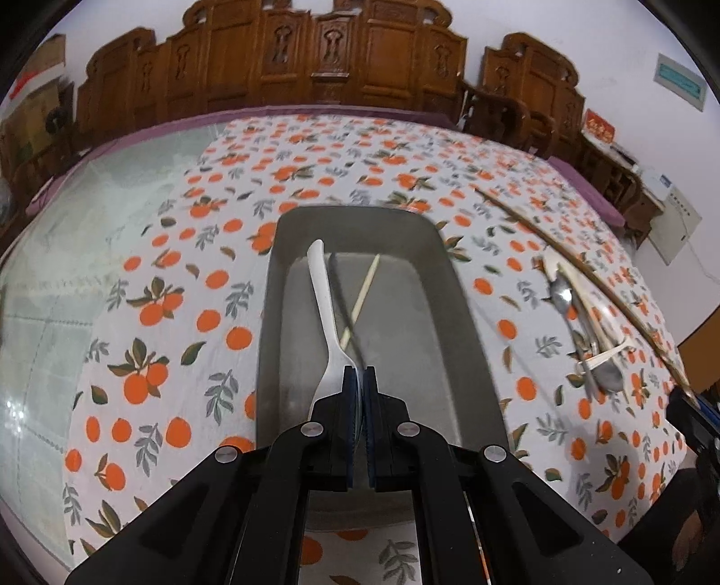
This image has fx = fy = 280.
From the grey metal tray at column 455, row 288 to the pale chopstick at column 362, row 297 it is 7.4 cm.
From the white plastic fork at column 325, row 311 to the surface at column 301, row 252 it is 7.4 cm.
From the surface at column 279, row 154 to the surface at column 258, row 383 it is 37.2 cm.
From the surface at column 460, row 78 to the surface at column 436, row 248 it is 126.1 cm.
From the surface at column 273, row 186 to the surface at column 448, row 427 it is 32.1 cm.
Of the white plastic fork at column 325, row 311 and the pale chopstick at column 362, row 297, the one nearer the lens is the white plastic fork.
